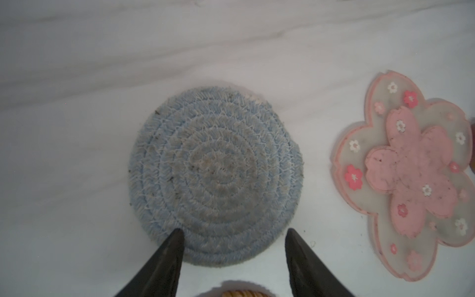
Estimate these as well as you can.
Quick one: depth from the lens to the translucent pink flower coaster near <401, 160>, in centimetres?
14.1 centimetres
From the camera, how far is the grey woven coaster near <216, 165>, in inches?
4.2 inches
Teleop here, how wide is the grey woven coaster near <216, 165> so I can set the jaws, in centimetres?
11.2 centimetres
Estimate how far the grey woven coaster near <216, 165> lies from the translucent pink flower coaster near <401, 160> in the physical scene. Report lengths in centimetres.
15.6 centimetres
